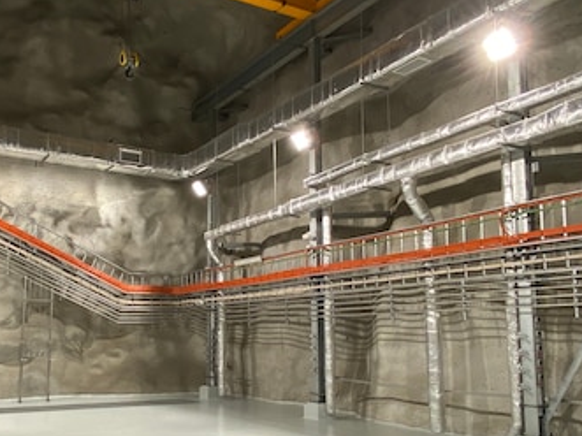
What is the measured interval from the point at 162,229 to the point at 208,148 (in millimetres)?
2570

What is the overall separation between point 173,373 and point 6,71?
7.68 metres

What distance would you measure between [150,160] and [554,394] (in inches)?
366

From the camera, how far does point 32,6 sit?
13675mm

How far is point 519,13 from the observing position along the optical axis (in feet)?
27.7

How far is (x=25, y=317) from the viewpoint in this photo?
1285cm

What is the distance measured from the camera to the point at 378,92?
421 inches

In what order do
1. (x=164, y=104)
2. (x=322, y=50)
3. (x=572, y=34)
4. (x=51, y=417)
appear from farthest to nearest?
1. (x=164, y=104)
2. (x=322, y=50)
3. (x=51, y=417)
4. (x=572, y=34)

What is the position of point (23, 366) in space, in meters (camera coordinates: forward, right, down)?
(12.87, -5.43, 2.99)

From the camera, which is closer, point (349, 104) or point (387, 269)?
point (387, 269)

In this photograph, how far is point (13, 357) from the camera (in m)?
12.8

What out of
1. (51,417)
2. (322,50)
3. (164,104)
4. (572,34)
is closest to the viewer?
(572,34)

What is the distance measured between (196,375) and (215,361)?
3.01 feet

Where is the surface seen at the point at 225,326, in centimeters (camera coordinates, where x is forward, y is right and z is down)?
(1479, -153, 240)

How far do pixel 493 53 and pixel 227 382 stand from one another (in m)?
9.37

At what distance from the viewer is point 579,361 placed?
7900 millimetres

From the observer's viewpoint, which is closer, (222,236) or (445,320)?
(445,320)

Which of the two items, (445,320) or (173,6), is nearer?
(445,320)

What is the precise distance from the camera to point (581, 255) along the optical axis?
7194 mm

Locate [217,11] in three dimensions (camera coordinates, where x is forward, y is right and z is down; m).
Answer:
(14.55, -1.71, -4.57)

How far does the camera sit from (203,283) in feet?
42.4

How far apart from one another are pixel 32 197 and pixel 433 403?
8992 mm

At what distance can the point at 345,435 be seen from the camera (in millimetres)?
9478
